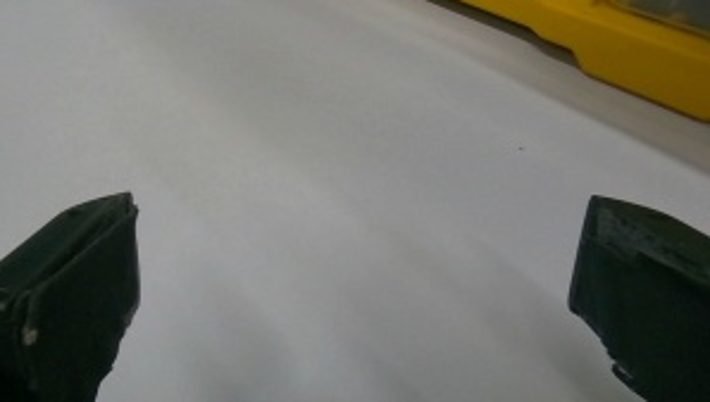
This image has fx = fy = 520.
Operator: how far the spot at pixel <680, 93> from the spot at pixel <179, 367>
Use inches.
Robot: 8.0 inches
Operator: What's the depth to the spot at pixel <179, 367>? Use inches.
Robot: 5.4 inches
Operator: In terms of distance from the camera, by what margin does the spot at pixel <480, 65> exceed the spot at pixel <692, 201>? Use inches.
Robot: 2.3 inches
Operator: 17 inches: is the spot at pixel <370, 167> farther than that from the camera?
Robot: no
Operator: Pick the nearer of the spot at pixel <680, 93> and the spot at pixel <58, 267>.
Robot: the spot at pixel <58, 267>
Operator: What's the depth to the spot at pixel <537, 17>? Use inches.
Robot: 9.3 inches
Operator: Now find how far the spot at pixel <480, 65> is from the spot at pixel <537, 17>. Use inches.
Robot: 1.3 inches
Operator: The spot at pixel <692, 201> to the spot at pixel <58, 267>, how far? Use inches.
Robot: 7.4 inches
